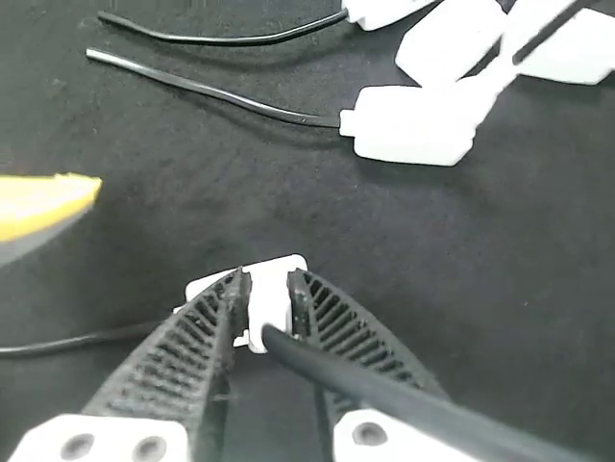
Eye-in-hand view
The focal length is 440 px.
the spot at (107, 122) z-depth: 209 millimeters
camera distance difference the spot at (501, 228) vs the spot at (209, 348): 98 millimeters
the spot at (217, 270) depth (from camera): 190 millimeters
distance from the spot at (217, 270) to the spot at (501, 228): 128 millimeters
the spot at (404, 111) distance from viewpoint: 188 millimeters
